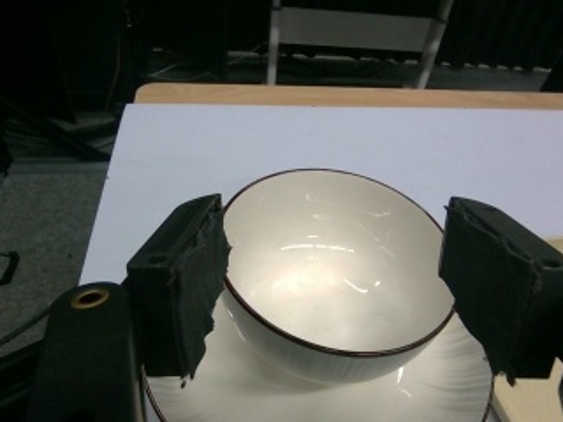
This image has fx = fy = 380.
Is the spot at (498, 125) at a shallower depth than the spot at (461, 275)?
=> No.
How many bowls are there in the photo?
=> There is one bowl.
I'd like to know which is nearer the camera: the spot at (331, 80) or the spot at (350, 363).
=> The spot at (350, 363).
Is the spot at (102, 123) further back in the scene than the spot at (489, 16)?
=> No.
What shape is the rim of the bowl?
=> The rim of the bowl is round.
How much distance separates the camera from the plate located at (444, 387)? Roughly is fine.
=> ~185 mm.
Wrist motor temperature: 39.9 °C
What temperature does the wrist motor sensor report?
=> The wrist motor sensor reports 39.9 °C.
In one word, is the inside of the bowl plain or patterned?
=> Plain
